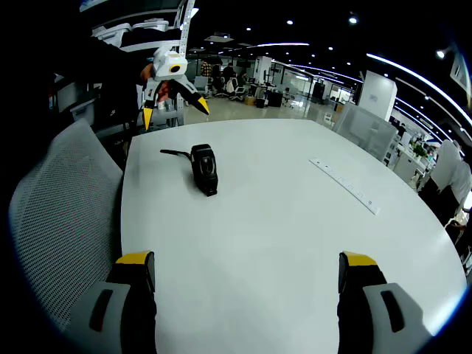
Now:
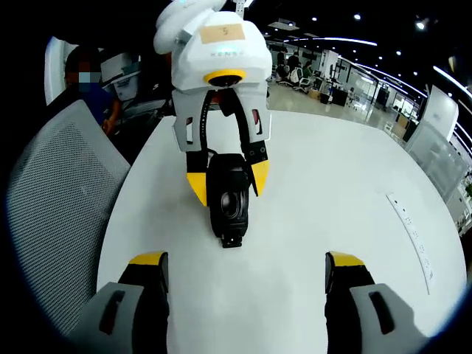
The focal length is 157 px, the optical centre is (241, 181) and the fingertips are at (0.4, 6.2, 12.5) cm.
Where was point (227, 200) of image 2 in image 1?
[206, 160]
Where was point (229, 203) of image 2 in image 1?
[208, 162]
